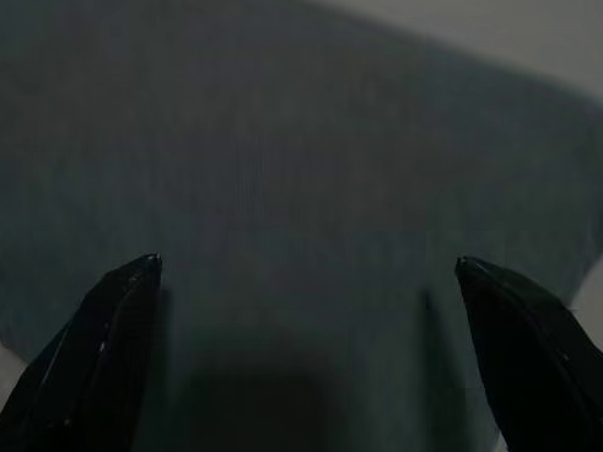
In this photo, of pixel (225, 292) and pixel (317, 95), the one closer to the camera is pixel (225, 292).
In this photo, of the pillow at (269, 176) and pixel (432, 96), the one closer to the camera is the pillow at (269, 176).
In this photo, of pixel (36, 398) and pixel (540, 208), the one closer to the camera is pixel (36, 398).
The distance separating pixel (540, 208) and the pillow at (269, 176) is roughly 10.2cm.
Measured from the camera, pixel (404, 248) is 17.1cm away.
